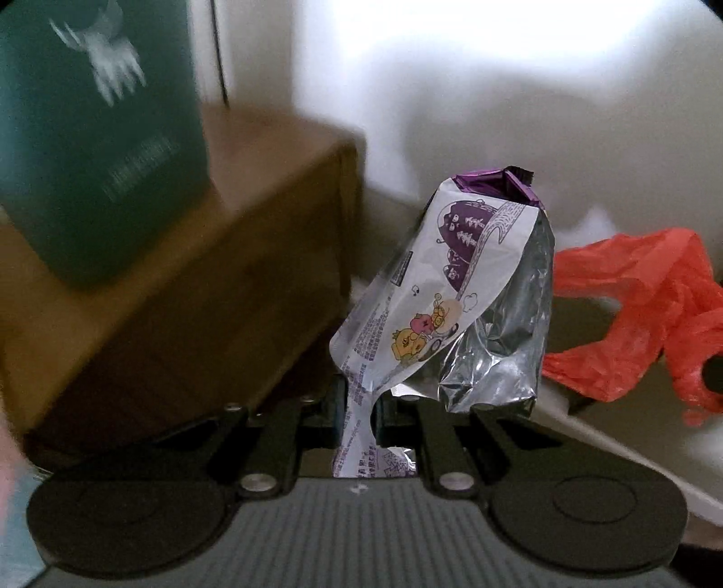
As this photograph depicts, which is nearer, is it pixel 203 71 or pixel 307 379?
pixel 203 71

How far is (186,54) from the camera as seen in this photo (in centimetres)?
16.6

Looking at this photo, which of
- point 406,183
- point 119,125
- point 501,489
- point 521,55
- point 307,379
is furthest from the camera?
point 307,379

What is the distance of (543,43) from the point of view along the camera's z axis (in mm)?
219

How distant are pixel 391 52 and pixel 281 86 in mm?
213

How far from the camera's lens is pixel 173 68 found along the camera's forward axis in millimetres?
161

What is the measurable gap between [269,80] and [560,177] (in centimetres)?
45.7

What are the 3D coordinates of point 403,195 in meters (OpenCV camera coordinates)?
(0.056, -0.166, 0.493)

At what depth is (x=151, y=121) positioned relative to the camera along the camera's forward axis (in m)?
0.174

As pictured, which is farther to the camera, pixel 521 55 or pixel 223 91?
pixel 223 91

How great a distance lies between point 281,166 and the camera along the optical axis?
0.320m

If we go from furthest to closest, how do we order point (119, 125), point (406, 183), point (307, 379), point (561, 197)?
point (307, 379) > point (406, 183) > point (561, 197) > point (119, 125)

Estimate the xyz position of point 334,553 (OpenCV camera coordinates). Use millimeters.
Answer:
(-5, 39, 42)

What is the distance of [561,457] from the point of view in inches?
2.48

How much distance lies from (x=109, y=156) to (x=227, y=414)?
0.680ft

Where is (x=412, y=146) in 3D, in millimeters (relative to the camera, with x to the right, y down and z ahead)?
(61, -214, 416)

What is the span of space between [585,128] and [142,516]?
41.9 cm

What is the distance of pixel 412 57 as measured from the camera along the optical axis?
31.2cm

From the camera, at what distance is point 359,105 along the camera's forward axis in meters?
0.406

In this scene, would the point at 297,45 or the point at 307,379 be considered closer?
the point at 297,45

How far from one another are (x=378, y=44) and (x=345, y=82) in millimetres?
82

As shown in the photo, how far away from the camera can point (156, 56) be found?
140mm

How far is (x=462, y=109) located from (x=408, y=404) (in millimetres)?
362
